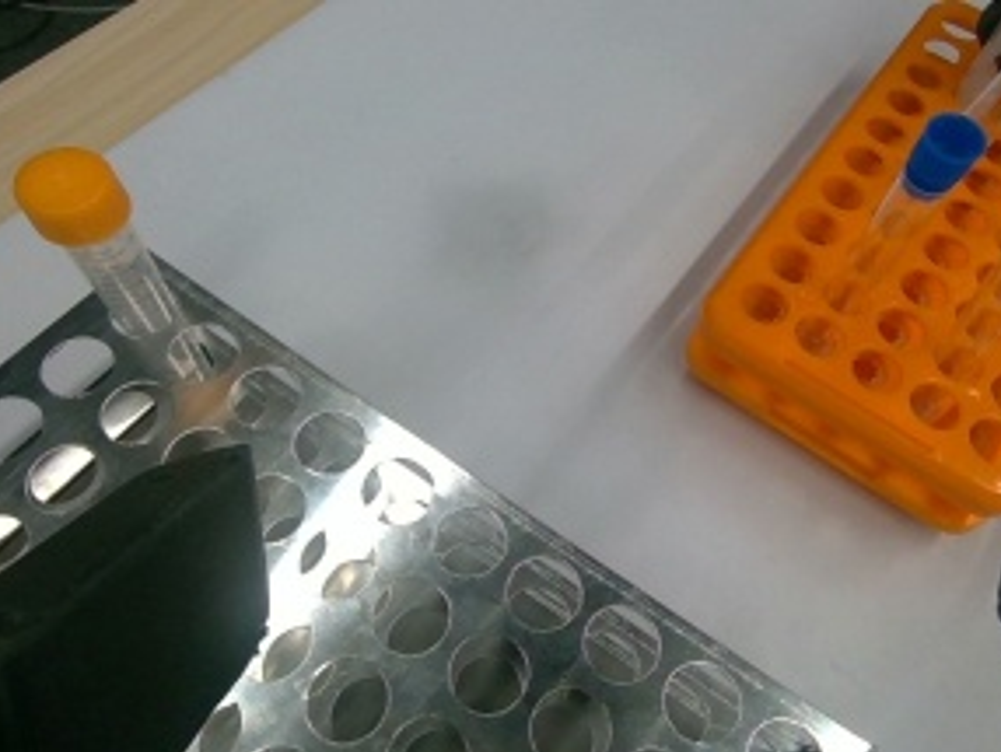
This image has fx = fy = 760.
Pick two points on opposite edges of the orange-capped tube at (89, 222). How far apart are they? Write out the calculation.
Physical size ≈ 5.4 cm
Endpoints: (42, 151), (160, 329)
Size in the image = √((160 − 42)² + (329 − 151)²) = 214 px
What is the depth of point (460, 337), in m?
0.308
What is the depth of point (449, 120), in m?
0.360
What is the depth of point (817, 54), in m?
0.406
